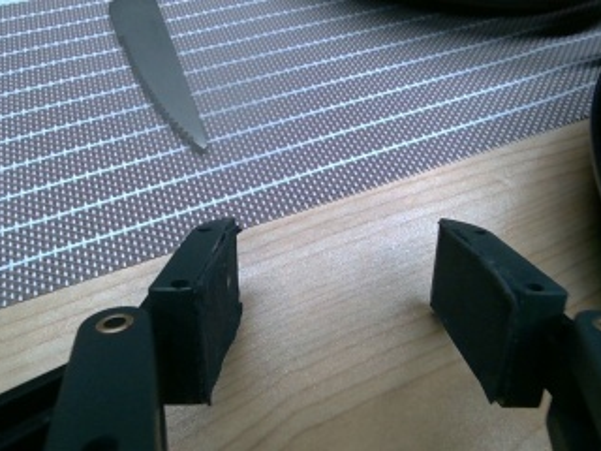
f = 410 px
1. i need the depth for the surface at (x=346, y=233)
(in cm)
12.0 centimeters.
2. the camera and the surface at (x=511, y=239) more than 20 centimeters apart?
No.
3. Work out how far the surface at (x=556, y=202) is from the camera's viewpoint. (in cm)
12.8 centimeters.
